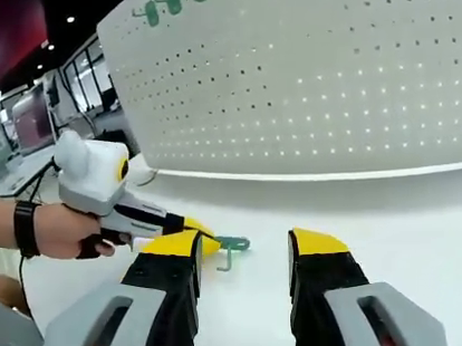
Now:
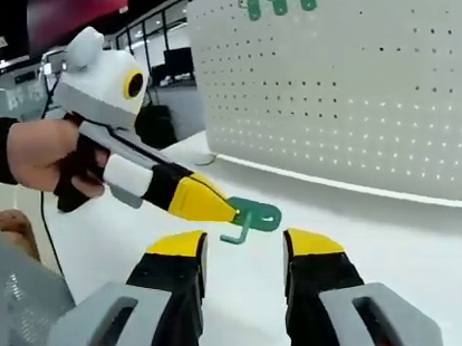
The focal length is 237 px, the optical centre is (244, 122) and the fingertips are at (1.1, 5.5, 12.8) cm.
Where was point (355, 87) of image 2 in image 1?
[285, 67]
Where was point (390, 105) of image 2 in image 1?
[328, 77]
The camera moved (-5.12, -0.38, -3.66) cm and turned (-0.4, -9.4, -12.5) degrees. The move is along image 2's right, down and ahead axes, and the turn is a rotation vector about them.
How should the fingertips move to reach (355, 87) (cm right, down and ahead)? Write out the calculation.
Same point in image 1: (285, 67)
Lens distortion: too large to triangulate
Estimated depth ≈ 31.8 cm
Right of the camera ≈ 16.2 cm
Down from the camera ≈ -5.1 cm
Offset = (right, down, depth) − fingertips = (16.2, -5.1, 31.8) − (1.1, 5.5, 12.8) = (15.1, -10.6, 19.0) cm
Is that point where the fingertips would close? no
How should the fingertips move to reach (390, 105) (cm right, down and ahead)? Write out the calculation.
Same point in image 1: (328, 77)
Lens distortion: too large to triangulate
Estimated depth ≈ 29.1 cm
Right of the camera ≈ 20.7 cm
Down from the camera ≈ -2.4 cm
Offset = (right, down, depth) − fingertips = (20.7, -2.4, 29.1) − (1.1, 5.5, 12.8) = (19.6, -7.9, 16.3) cm
Is that point where the fingertips would close? no
